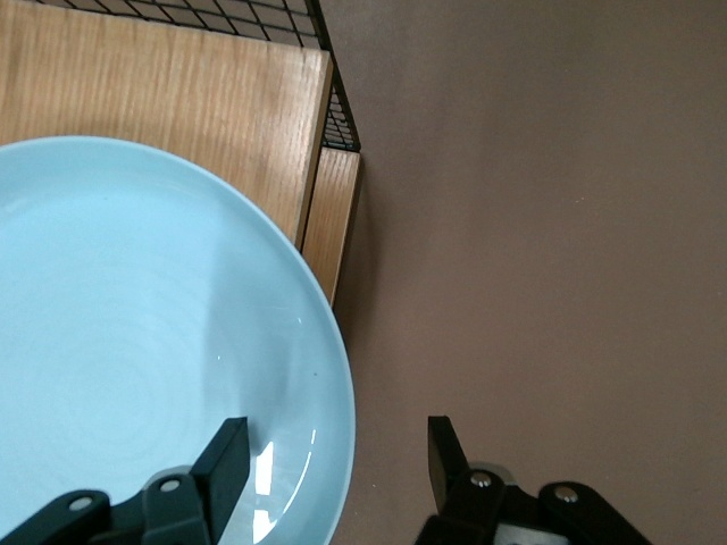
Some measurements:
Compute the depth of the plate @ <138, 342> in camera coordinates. Roughly 0.158 m.
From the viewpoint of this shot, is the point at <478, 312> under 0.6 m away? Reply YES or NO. YES.
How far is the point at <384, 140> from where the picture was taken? Its depth is about 0.315 m.
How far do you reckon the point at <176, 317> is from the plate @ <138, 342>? Straight line: 0.017 m.
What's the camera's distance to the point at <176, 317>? Around 0.157 m.
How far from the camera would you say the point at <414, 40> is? About 0.311 m.
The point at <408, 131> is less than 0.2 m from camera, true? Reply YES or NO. NO.
